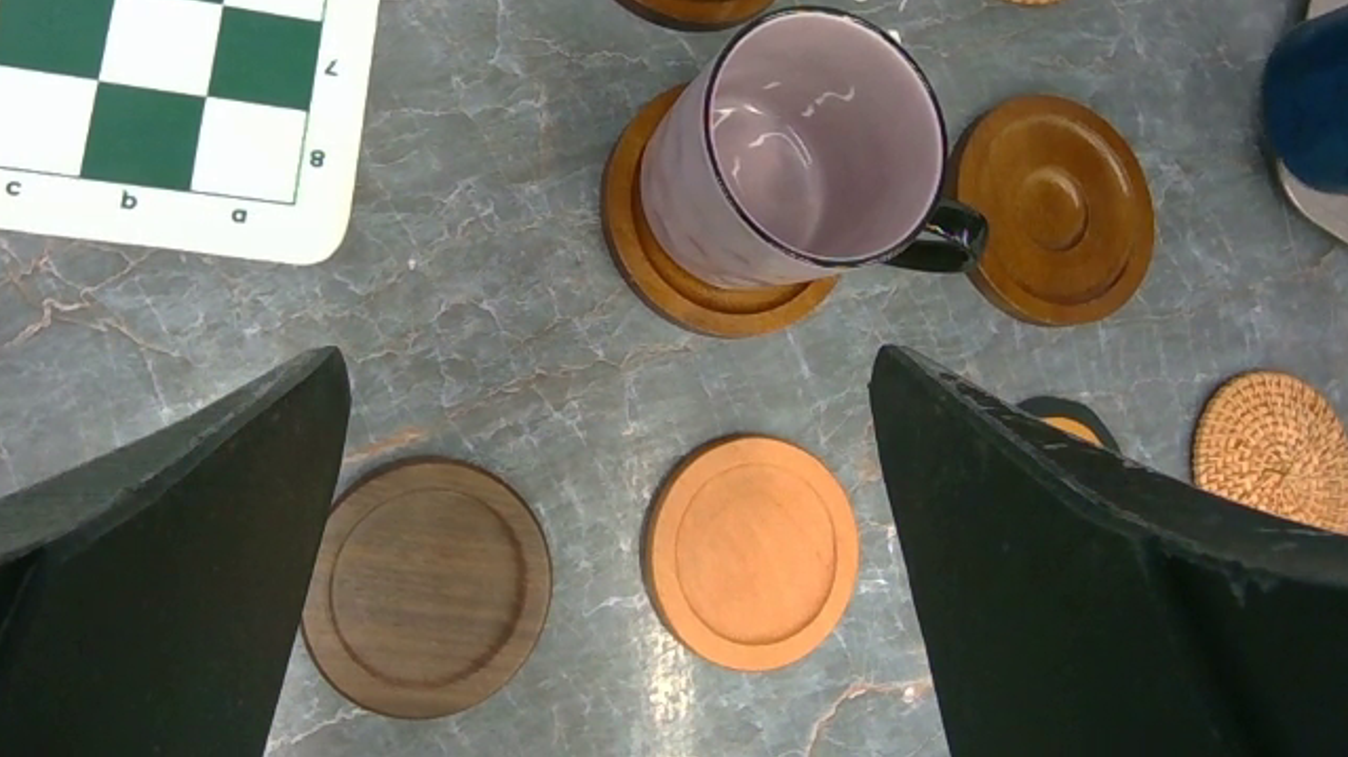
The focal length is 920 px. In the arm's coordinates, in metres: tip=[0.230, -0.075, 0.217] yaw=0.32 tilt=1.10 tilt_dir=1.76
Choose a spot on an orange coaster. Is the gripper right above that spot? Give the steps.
Orange coaster: at (752, 547)
Where the gripper would land: (473, 414)
Gap right in the image ≈ 0.110 m
Gap up in the image ≈ -0.051 m
Image right, in the arm's axes = (cos(yaw), sin(yaw)) = (cos(0.32), sin(0.32)) = (0.949, 0.315)
Image up, in the arm's axes = (-sin(yaw), cos(yaw)) = (-0.315, 0.949)
Move = gap right × image right + gap up × image up = 0.110 × (0.949, 0.315) + (-0.051) × (-0.315, 0.949) = (0.120, -0.014) m
New position = tip + move = (0.230, -0.075) + (0.120, -0.014) = (0.350, -0.089) m
Length of the move = √(0.120² + (-0.014)²) = 0.121 m
Lined up (within 0.02 m)? 0.121 ≥ 0.02, so no
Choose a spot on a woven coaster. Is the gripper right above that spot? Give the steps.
Woven coaster: at (1273, 443)
Where the gripper would land: (473, 414)
Gap right in the image ≈ 0.386 m
Gap up in the image ≈ -0.013 m
Image right, in the arm's axes = (cos(yaw), sin(yaw)) = (cos(0.32), sin(0.32)) = (0.949, 0.315)
Image up, in the arm's axes = (-sin(yaw), cos(yaw)) = (-0.315, 0.949)
Move = gap right × image right + gap up × image up = 0.386 × (0.949, 0.315) + (-0.013) × (-0.315, 0.949) = (0.370, 0.109) m
New position = tip + move = (0.230, -0.075) + (0.370, 0.109) = (0.600, 0.034) m
Length of the move = √(0.370² + 0.109²) = 0.386 m
Lined up (within 0.02 m)? 0.386 ≥ 0.02, so no
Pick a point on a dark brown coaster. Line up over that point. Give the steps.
Dark brown coaster: at (688, 11)
Where the gripper would land: (473, 414)
Gap right in the image ≈ 0.084 m
Gap up in the image ≈ 0.169 m
Image right, in the arm's axes = (cos(yaw), sin(yaw)) = (cos(0.32), sin(0.32)) = (0.949, 0.315)
Image up, in the arm's axes = (-sin(yaw), cos(yaw)) = (-0.315, 0.949)
Move = gap right × image right + gap up × image up = 0.084 × (0.949, 0.315) + 0.169 × (-0.315, 0.949) = (0.026, 0.187) m
New position = tip + move = (0.230, -0.075) + (0.026, 0.187) = (0.256, 0.112) m
Length of the move = √(0.026² + 0.187²) = 0.189 m
Already lined up (within 0.02 m)? 0.189 ≥ 0.02, so no
